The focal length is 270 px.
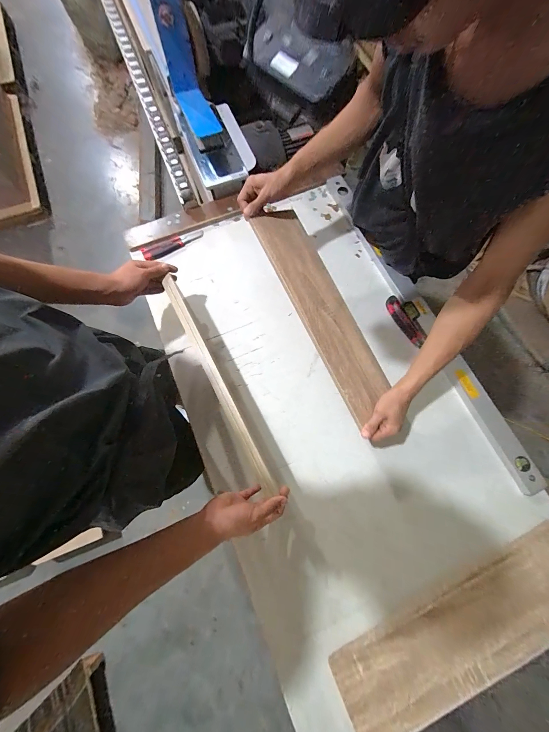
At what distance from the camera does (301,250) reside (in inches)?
26.44

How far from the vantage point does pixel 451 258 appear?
671 mm

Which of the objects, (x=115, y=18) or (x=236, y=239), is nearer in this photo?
(x=236, y=239)

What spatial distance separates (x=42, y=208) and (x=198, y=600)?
2636 millimetres

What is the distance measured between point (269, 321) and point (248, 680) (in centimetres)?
149.9

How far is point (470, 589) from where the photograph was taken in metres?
0.54

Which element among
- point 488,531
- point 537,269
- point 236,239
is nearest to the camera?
point 488,531

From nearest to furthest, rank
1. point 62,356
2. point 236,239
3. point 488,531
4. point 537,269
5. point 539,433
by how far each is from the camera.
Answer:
point 62,356 → point 488,531 → point 236,239 → point 539,433 → point 537,269

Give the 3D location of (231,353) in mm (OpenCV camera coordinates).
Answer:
(-114, -33, 728)

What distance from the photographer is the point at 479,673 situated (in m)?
0.48

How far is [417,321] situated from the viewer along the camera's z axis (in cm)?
74.1

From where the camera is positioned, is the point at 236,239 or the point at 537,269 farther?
the point at 537,269

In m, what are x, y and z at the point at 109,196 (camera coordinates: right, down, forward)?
(-1.234, -1.265, 2.045)

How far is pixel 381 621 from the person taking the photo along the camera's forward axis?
0.53 metres

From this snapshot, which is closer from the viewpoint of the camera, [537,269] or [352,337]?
[352,337]

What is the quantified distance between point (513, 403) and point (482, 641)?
1516 mm

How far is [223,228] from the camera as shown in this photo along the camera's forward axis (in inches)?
32.33

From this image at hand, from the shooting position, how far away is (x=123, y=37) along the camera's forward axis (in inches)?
39.40

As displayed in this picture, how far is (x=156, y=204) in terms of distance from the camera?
6.287 feet

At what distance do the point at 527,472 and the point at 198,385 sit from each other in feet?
2.63

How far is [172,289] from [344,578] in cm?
73.4

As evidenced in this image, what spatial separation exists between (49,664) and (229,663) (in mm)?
1275

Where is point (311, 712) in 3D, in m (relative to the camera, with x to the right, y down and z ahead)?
(0.069, 0.643, 0.507)
